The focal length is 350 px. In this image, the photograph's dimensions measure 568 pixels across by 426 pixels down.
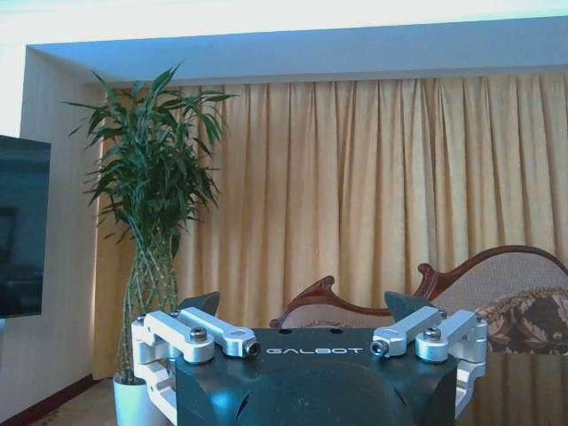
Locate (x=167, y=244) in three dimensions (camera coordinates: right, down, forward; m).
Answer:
(-0.700, 0.158, 2.068)

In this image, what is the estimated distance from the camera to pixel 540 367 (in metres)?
0.732

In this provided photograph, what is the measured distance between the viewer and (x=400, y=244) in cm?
254.5

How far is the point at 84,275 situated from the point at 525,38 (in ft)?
10.929

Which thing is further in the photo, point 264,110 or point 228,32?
point 264,110

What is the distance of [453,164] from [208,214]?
189.1 cm

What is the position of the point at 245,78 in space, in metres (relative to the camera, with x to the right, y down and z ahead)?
(-0.307, -1.067, 2.669)

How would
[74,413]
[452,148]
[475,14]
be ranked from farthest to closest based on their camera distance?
[452,148] > [74,413] > [475,14]

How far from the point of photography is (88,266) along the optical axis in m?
2.668

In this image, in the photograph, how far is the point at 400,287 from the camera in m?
2.469

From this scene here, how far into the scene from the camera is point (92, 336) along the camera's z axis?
2.704 meters

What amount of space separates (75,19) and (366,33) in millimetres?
1722

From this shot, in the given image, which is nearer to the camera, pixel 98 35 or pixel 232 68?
pixel 98 35

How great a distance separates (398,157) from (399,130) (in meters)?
0.209

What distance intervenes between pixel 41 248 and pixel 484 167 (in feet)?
9.722

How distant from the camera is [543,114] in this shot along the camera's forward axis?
2589 mm

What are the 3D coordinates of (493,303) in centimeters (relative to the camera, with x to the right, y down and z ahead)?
(106.4, 44.2, 177.9)

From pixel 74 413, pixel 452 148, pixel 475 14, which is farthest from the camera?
pixel 452 148

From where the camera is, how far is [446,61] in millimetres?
2299

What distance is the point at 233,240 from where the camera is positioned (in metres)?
2.681

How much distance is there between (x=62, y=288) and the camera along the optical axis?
2412 mm

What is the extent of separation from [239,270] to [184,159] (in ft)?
3.240

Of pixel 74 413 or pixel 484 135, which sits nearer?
pixel 74 413
